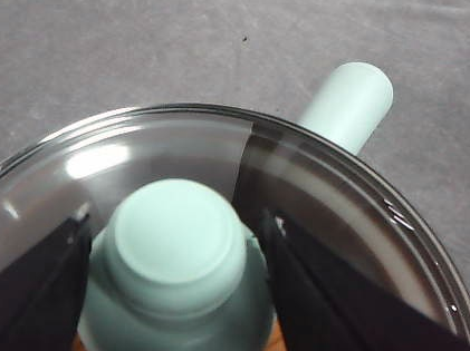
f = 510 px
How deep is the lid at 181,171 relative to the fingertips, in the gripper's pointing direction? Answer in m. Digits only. 0.068
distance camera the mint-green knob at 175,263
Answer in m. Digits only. 0.104
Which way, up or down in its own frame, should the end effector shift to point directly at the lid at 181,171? down
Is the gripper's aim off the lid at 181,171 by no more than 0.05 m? Yep
